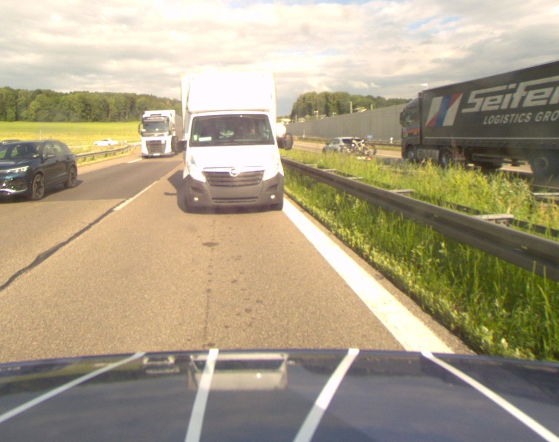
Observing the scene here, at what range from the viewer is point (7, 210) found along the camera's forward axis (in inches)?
379

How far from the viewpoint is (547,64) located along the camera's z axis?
14256 millimetres

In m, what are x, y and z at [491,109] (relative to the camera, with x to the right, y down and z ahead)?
(8.14, -4.50, 17.33)

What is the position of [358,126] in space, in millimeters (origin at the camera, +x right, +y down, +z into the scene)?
(13535, -17189, 76391)

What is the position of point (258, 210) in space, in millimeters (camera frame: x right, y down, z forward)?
(-565, -251, 9280)

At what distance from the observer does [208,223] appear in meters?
8.01

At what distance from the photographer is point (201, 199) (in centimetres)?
763

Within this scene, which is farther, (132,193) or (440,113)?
(440,113)

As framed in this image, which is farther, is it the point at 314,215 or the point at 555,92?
the point at 555,92

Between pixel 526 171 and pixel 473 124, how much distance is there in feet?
8.90

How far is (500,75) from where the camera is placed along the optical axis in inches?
649

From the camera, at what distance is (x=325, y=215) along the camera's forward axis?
8.15 metres

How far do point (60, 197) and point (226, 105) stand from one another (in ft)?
21.0

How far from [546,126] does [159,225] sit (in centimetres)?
1337

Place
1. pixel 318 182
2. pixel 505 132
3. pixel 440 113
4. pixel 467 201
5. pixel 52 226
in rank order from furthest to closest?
pixel 440 113
pixel 505 132
pixel 318 182
pixel 52 226
pixel 467 201

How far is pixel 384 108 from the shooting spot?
210 ft

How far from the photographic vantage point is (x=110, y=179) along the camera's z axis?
16.6m

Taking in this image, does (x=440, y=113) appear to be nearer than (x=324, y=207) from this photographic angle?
No

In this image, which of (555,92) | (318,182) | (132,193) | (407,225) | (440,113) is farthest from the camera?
(440,113)

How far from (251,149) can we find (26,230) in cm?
469

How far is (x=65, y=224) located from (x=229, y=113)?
4.09 m

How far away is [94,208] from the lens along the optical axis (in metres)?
9.85

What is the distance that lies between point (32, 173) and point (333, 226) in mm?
7804
